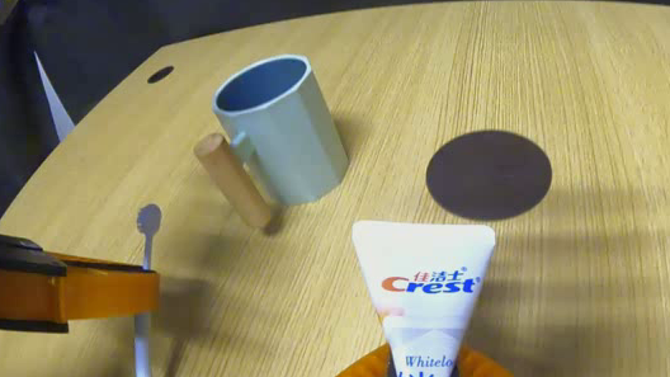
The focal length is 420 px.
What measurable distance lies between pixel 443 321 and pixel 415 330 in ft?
0.034

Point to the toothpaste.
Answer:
(424, 293)

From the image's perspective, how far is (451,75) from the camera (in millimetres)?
367

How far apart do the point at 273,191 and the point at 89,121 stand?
53.7 centimetres

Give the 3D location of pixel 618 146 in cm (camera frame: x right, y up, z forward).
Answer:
(20.4, 3.4, 24.0)

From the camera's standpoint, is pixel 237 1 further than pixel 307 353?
Yes

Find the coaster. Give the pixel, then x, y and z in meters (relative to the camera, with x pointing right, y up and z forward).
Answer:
(489, 175), at (0.105, 0.010, 0.263)

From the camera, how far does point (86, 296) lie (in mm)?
179

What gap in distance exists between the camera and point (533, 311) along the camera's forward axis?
0.191 meters

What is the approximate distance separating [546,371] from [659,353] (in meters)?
0.064

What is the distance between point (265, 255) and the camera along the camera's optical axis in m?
0.281

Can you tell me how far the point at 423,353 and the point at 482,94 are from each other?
281 millimetres

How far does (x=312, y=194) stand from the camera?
0.979 ft

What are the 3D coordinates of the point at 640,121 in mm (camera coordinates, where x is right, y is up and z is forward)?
(239, 61, 251)

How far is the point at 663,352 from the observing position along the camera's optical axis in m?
0.142

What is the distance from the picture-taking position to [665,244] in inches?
7.08

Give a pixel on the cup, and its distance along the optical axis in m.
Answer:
(282,130), 0.257 m

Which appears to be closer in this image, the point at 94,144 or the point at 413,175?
the point at 413,175

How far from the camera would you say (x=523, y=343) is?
18.1 centimetres

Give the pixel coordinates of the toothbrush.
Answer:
(145, 317)

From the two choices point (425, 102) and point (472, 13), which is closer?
point (425, 102)
